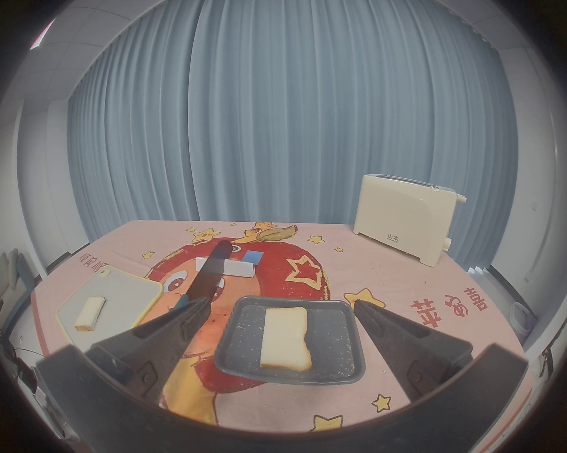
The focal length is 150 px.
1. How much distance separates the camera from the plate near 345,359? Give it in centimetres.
12.2 centimetres
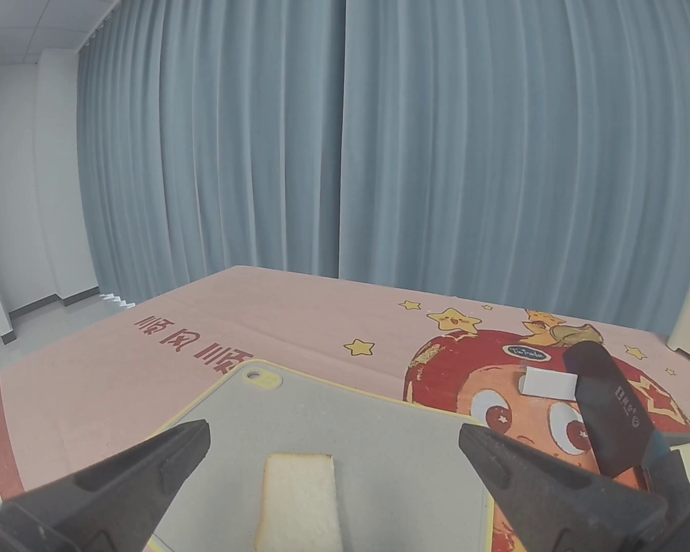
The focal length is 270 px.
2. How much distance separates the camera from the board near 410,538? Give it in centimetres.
11.0 centimetres
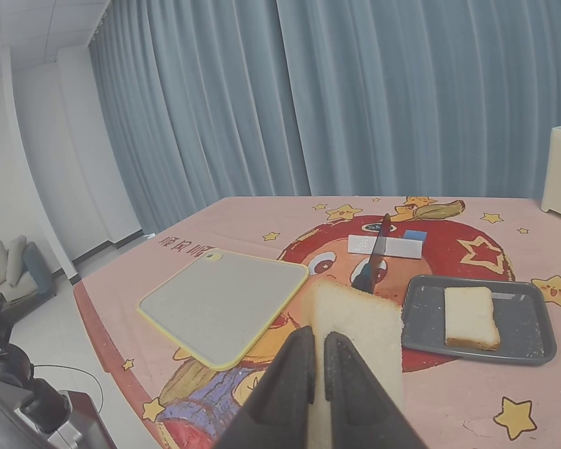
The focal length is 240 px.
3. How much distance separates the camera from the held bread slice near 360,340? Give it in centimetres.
9.2 centimetres
